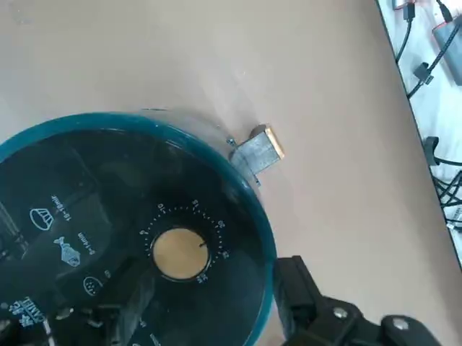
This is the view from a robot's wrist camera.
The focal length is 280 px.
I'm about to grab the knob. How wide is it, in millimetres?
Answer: 31 mm
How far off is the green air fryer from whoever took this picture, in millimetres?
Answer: 170 mm
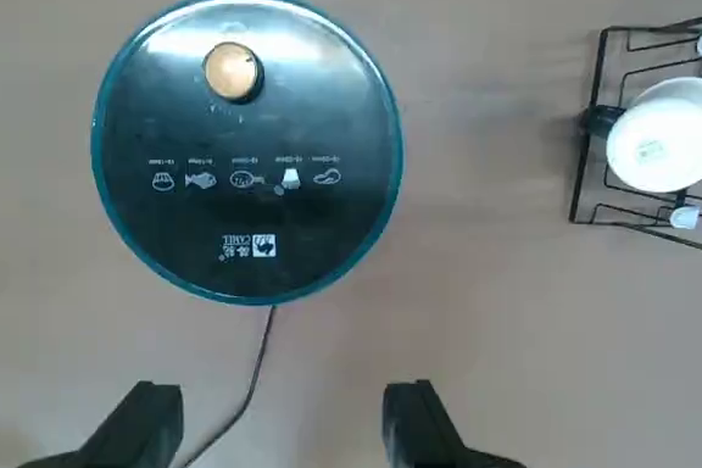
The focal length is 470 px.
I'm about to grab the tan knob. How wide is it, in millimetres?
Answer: 36 mm
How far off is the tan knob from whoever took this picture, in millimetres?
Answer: 282 mm
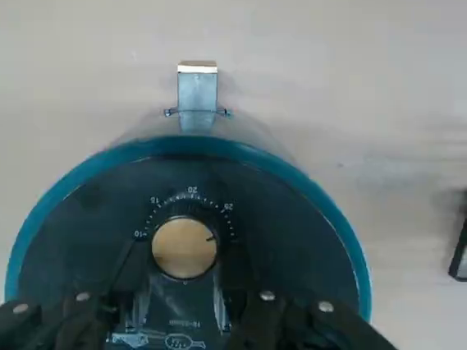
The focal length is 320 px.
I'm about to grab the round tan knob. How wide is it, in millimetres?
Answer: 30 mm
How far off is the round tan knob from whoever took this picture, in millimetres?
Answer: 148 mm
